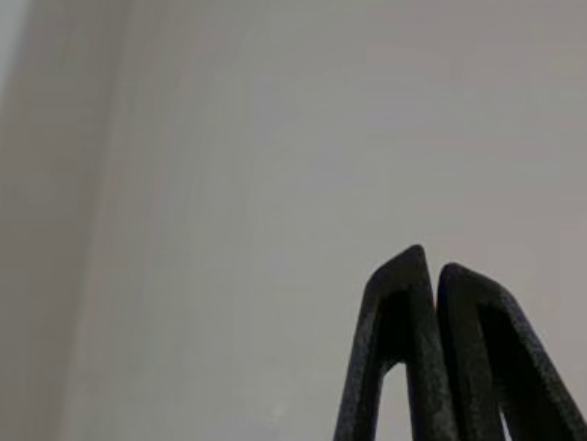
* **distance from camera to the surface at (569, 38):** 33 centimeters
* **the surface at (234, 174) depth:** 30 centimeters
* **depth to the surface at (26, 49):** 21 centimeters
* **farthest of the surface at (269, 340) and the surface at (135, 154):** the surface at (135, 154)
* **the surface at (272, 58) camera distance:** 34 centimeters
* **true distance the surface at (234, 174) to the surface at (26, 49):** 10 centimeters
